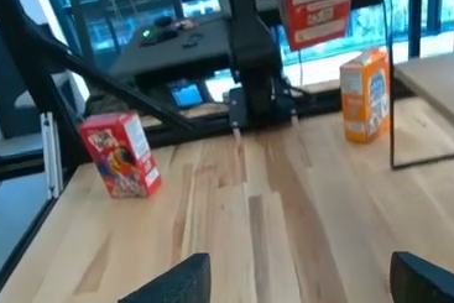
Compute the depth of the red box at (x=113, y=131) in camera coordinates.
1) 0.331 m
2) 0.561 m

2) 0.561 m

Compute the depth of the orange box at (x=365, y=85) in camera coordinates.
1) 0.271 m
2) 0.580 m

2) 0.580 m

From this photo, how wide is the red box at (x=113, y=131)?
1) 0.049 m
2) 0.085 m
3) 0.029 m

2) 0.085 m

